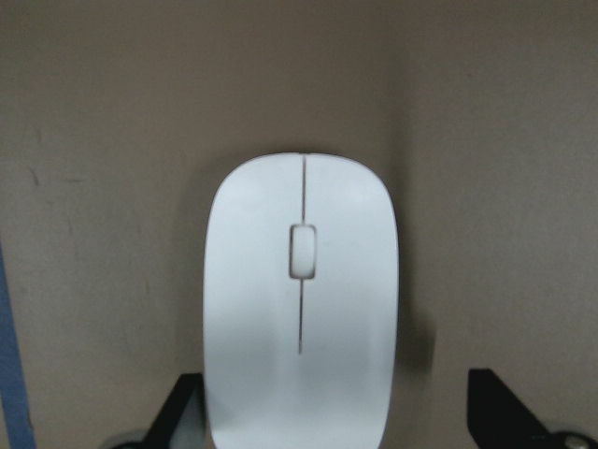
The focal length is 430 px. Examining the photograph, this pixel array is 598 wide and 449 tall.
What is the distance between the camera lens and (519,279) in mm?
148

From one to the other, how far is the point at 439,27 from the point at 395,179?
47mm

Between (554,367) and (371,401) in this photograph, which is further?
(554,367)

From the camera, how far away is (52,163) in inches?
5.45

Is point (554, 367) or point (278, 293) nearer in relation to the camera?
point (278, 293)

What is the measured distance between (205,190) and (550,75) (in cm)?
11.3

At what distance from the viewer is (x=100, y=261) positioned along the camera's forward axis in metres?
0.15

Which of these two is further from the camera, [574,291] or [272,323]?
[574,291]

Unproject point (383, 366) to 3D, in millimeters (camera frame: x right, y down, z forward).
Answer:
(24, 42, 128)

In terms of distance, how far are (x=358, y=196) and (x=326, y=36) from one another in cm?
4.9

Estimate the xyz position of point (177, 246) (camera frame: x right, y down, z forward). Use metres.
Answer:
(-0.041, 0.007, 0.145)

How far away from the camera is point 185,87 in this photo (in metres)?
0.13

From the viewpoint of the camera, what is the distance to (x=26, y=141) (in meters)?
0.14

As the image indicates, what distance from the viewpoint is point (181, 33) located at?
0.425 feet

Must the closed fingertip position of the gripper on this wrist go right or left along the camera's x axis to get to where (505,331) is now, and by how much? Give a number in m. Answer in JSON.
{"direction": "right", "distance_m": 0.060}

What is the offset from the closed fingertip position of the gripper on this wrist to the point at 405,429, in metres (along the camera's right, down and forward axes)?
(0.027, 0.019, 0.001)

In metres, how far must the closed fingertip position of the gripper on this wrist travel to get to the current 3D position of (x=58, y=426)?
0.10

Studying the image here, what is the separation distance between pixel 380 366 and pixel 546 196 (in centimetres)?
7.7

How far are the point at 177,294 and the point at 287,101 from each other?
74mm

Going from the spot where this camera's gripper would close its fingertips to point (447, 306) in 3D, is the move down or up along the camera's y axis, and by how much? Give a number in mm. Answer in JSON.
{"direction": "up", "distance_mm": 29}

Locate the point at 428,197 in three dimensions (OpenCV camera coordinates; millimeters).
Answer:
(41, -9, 142)

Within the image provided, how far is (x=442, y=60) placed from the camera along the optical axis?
0.13 m

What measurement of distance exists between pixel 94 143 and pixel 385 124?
9.2cm

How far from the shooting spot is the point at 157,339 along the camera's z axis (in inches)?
6.01

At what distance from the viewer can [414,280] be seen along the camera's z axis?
0.15 meters
